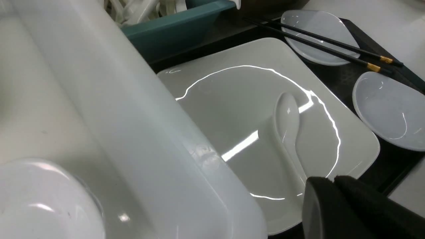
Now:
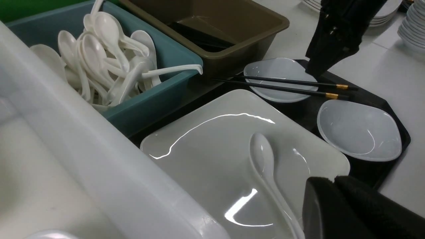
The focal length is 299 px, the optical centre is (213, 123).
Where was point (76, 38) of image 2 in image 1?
out of view
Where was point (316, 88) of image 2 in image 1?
[357, 55]
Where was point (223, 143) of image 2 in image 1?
[245, 96]
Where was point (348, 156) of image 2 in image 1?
[378, 137]
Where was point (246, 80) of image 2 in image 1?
[282, 29]
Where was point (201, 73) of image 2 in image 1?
[238, 7]
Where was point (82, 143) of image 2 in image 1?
[90, 63]
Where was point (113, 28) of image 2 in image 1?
out of view
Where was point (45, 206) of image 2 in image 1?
[34, 128]
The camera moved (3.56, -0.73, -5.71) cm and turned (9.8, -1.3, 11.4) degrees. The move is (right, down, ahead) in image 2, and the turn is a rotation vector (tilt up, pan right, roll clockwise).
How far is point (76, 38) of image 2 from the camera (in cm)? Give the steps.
Same point in image 1: out of view, so can't triangulate
Depth ≈ 58.8 cm
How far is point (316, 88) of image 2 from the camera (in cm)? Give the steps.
Same point in image 1: (357, 55)
Lens distortion: small
Without the rotation = (357, 55) rotated by (-9.8, 1.3, -11.4) degrees = (350, 80)
Shift in x = 350 - 316 = 34 px
Pixels from centre = 350 - 213 = 137 px
Depth = (focal length · move right - pixels from centre · move ahead) / shift = (299 · 3.56 - 137 · (-5.71)) / 34 = (1064.44 - (-782.27)) / 34 = 1846.71 / 34 = 54.3 cm
